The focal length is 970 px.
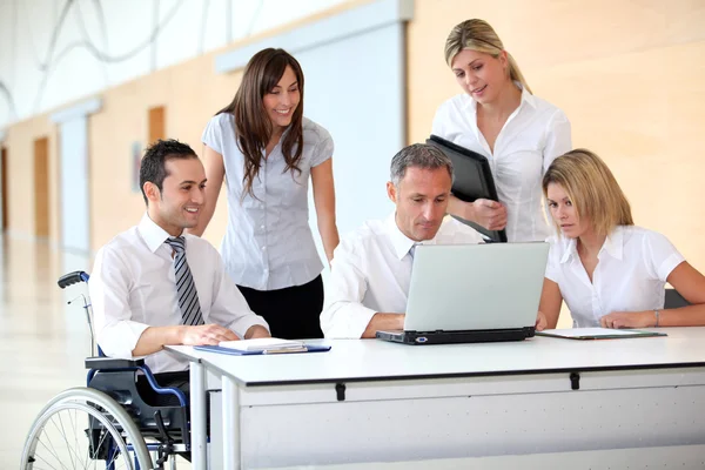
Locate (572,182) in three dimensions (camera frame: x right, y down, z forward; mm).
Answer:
(748, -178, 3301)

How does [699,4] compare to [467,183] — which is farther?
[699,4]

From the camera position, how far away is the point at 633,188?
6.16 meters

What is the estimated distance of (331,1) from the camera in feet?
32.2

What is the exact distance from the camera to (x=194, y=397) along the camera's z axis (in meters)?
2.41

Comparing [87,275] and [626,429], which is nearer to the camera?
[626,429]

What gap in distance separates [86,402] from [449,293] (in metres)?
1.15

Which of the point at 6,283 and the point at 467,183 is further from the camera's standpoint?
the point at 6,283

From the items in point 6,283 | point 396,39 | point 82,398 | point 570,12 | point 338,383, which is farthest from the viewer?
point 6,283

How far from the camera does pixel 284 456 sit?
2.19 metres

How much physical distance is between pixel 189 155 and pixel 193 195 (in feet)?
0.46

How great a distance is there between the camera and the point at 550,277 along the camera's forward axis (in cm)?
347

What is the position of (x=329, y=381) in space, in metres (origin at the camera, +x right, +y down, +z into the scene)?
(-0.05, 0.32, 2.14)

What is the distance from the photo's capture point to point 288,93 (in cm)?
369

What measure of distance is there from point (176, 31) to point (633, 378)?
43.6 feet

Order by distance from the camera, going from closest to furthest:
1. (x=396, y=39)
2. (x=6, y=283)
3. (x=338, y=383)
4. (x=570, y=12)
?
(x=338, y=383)
(x=570, y=12)
(x=396, y=39)
(x=6, y=283)

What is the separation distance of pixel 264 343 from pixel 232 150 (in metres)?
1.44

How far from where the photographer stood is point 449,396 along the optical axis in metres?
2.25

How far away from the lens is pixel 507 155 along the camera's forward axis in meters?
3.94

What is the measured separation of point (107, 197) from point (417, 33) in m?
11.4

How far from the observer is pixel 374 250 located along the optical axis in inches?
126

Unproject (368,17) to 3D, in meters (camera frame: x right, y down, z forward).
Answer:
(0.14, -1.98, 8.82)

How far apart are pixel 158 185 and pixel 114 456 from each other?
862mm
